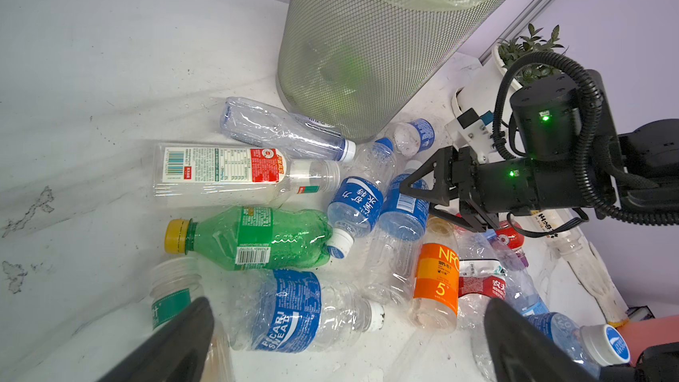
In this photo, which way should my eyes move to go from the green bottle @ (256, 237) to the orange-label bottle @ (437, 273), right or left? Right.
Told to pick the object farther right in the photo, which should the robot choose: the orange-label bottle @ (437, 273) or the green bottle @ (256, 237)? The orange-label bottle.
